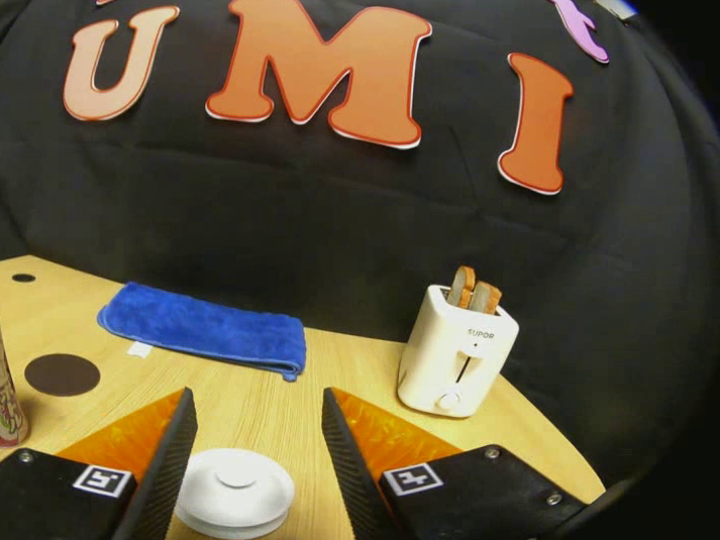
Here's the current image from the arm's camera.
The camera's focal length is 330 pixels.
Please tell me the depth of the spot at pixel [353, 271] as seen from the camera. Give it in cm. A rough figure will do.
61 cm.
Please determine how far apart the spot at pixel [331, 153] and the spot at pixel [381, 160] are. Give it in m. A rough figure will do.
0.09 m.
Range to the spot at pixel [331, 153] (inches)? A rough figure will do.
21 in.
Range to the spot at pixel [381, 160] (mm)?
536 mm.
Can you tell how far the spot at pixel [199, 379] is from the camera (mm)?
370 mm.
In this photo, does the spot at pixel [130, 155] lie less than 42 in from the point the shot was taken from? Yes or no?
Yes.
